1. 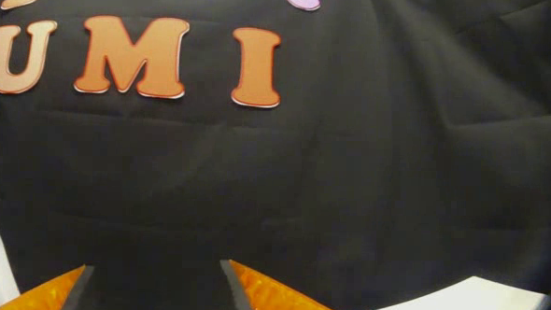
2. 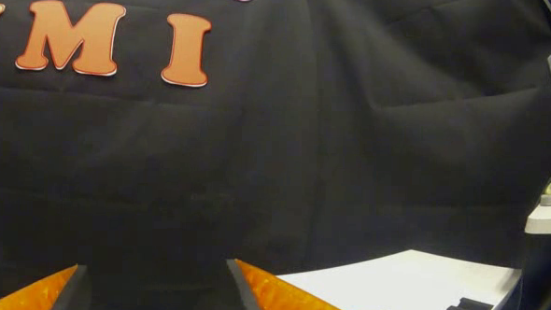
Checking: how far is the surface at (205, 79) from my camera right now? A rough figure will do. The surface at (205, 79) lies at roughly 1.04m from the camera.
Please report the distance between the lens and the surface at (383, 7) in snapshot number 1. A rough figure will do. The camera sees the surface at (383, 7) in snapshot number 1 at a depth of 1.15m.
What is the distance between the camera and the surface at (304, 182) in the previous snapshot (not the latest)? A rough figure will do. The z-distance from the camera to the surface at (304, 182) in the previous snapshot (not the latest) is 1.05m.
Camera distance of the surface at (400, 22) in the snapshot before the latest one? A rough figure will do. The camera sees the surface at (400, 22) in the snapshot before the latest one at a depth of 1.11m.
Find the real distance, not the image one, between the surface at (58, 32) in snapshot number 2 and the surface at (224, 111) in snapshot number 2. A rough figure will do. The 3D distance between the surface at (58, 32) in snapshot number 2 and the surface at (224, 111) in snapshot number 2 comes to 0.71m.
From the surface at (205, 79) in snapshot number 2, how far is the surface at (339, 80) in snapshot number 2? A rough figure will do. The vector from the surface at (205, 79) in snapshot number 2 to the surface at (339, 80) in snapshot number 2 has a length of 0.56m.
